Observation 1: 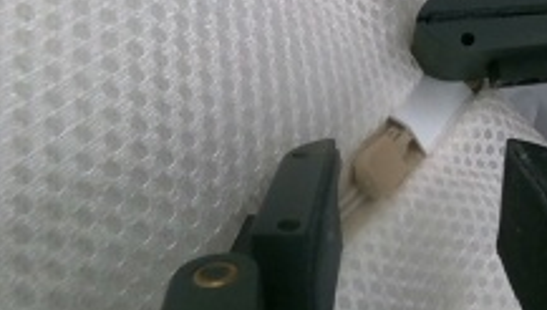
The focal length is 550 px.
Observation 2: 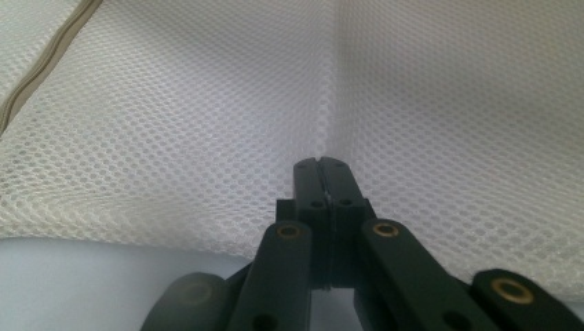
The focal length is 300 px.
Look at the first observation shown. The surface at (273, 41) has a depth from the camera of 11.8 centimetres.
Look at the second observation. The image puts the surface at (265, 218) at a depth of 10.8 centimetres.
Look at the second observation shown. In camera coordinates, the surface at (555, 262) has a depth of 9.1 centimetres.
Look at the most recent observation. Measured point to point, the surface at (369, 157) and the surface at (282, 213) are 5.6 centimetres apart.
